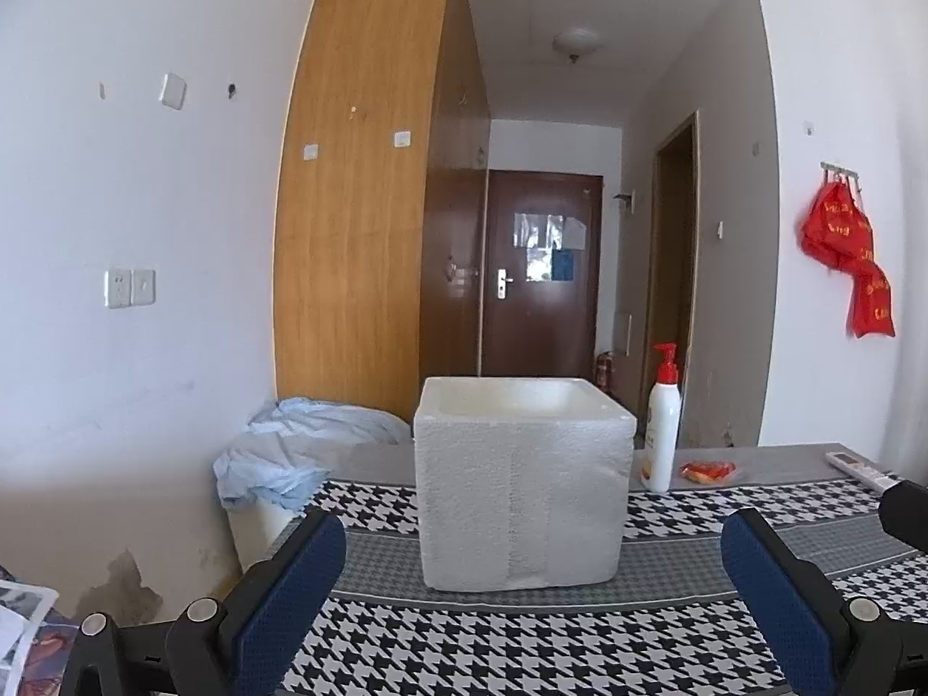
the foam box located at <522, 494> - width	17.8 cm
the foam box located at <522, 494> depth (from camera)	35.9 cm
